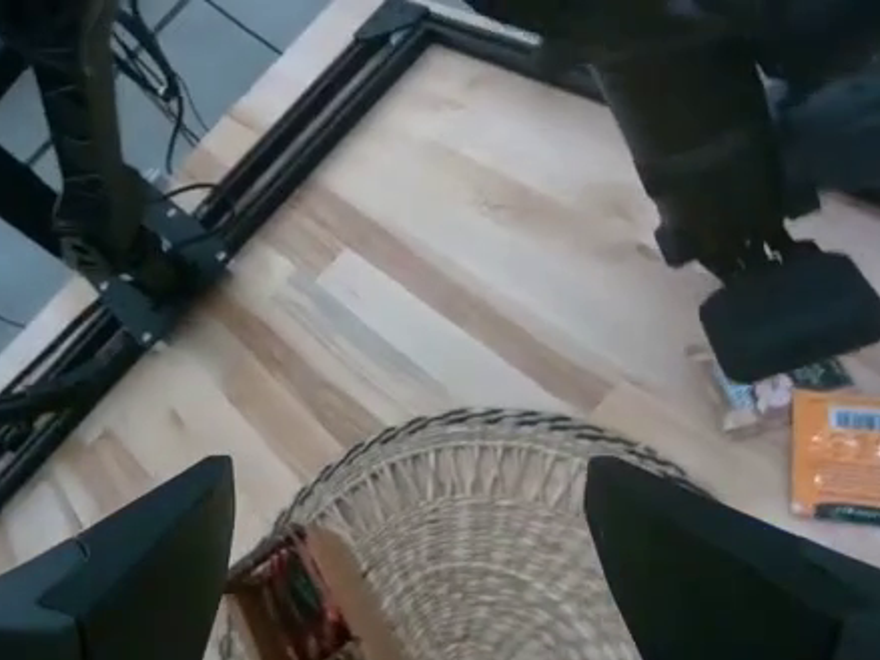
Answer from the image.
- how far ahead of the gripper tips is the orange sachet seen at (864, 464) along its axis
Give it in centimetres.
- The gripper's remaining advance to be level with the orange sachet seen at (864, 464) is 22.4 cm.
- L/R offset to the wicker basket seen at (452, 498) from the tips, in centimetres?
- The sideways correction needed to align the end effector with the wicker basket seen at (452, 498) is 6.1 cm to the right.
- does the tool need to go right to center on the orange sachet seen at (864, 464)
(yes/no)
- yes
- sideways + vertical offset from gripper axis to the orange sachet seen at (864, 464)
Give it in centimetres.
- The in-plane displacement from the gripper axis to the orange sachet seen at (864, 464) amounts to 28.0 cm to the right and 12.3 cm down.
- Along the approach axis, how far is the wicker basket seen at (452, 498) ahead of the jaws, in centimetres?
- The approach depth from the fingertips to the wicker basket seen at (452, 498) is about 29.9 cm.
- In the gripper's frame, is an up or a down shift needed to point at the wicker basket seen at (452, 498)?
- For pointing at the wicker basket seen at (452, 498), the required vertical shift in the tool frame is down.
